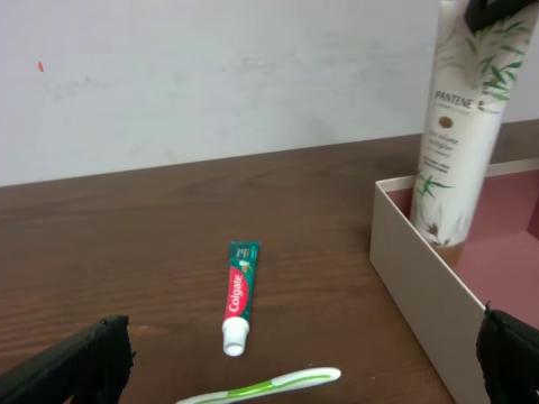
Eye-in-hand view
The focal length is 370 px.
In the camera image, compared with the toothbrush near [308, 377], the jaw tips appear higher.
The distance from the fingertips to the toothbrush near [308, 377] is 18.8 cm.
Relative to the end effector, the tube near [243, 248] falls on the left.
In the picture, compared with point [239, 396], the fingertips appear higher.
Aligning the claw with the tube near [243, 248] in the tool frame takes 5.8 cm to the left and 14.1 cm down.
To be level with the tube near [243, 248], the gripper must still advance 25.5 cm.
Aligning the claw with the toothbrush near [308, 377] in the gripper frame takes 0.8 cm to the right and 15.4 cm down.
